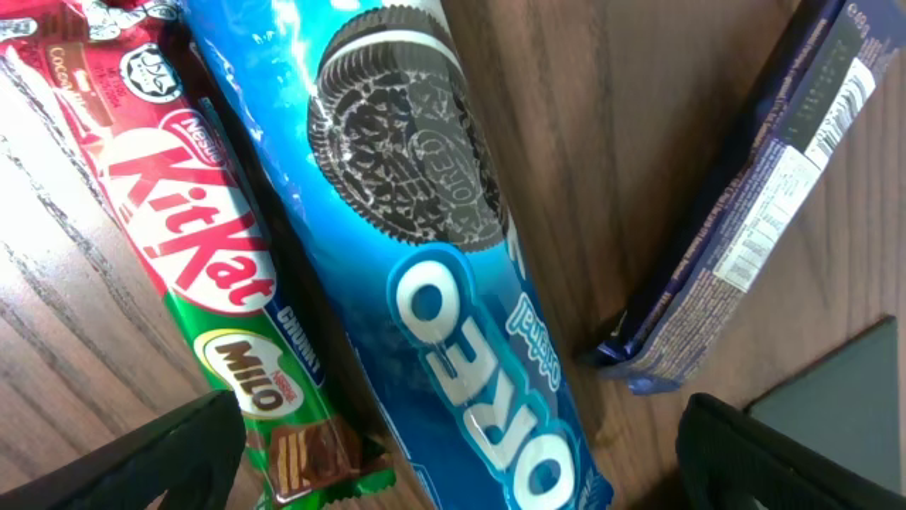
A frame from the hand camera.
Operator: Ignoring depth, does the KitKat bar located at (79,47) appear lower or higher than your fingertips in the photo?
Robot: higher
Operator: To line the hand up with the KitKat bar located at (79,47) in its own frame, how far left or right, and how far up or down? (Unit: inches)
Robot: 2.5 inches left, 2.8 inches up
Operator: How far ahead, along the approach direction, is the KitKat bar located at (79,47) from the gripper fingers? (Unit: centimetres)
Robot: 1.5 centimetres
